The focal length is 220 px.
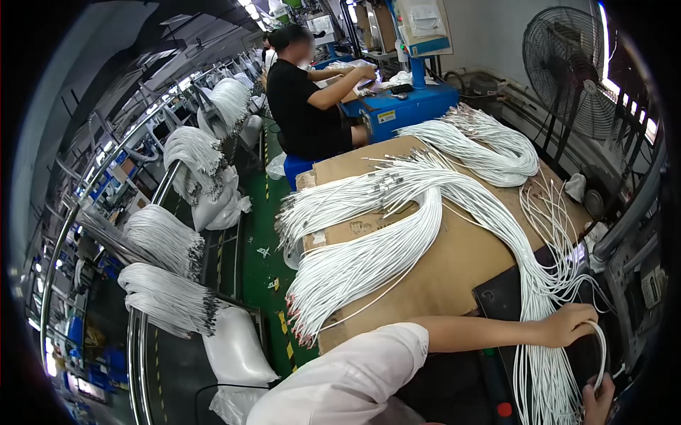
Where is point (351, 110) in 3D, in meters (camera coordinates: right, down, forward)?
(0.047, -0.617, 1.103)

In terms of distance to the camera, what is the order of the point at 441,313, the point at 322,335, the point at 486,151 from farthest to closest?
the point at 486,151, the point at 322,335, the point at 441,313

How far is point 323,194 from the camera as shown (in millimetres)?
609

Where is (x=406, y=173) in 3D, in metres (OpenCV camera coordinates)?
(0.148, -0.112, 0.488)

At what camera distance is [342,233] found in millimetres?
565

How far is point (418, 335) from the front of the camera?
11.05 inches

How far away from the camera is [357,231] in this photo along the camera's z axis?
55.7cm

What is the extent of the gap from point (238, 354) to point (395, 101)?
5.034ft

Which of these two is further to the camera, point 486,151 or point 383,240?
point 486,151

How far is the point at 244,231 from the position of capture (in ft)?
6.378

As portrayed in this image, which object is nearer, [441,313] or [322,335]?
[441,313]

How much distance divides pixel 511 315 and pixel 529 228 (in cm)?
22.9

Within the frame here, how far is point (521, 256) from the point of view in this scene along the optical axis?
0.329 m

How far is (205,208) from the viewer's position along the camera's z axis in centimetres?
160.1

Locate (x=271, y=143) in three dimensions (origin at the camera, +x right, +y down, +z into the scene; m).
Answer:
(-1.178, -1.282, 3.325)

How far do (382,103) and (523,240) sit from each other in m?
0.827

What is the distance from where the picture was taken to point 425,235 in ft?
1.434

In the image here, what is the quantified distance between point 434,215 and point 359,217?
20.3 cm

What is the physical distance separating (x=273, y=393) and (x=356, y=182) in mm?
530

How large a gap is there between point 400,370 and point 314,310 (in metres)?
0.259

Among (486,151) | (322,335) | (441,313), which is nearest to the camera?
(441,313)

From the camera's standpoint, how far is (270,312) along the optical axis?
135.3 centimetres
